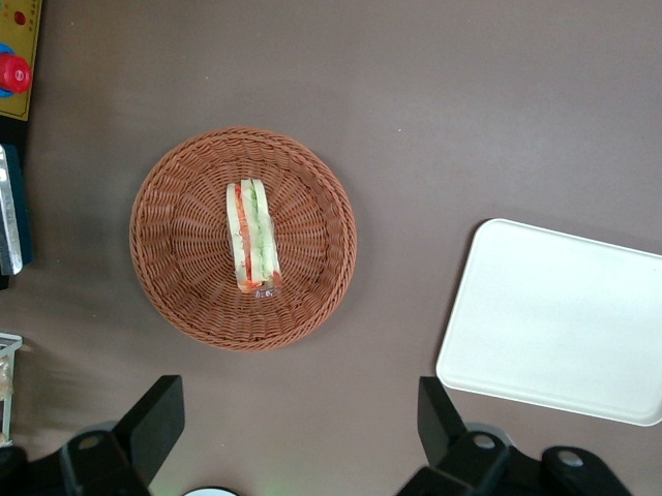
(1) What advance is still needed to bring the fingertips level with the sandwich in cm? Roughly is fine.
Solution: 32
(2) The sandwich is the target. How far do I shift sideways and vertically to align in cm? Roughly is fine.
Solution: left by 8, up by 2
